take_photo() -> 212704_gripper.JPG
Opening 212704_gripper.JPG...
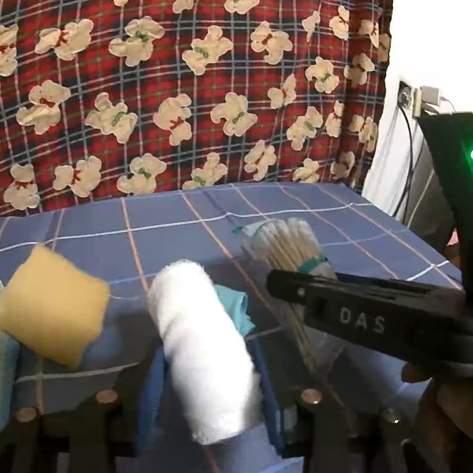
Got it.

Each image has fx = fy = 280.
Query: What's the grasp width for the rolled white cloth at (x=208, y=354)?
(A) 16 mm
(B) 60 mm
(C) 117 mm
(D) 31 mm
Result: (D)
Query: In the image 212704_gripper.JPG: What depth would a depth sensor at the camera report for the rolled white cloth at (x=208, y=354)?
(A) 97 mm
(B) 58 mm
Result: (A)
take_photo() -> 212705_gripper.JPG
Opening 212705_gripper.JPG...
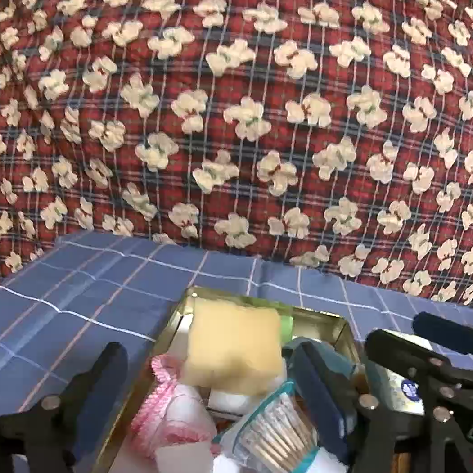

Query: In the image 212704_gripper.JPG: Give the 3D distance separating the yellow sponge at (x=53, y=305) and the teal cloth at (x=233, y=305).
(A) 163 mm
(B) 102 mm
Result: (B)
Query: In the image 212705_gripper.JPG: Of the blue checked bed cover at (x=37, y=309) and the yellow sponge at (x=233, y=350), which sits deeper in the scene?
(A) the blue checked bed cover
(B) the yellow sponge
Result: (A)
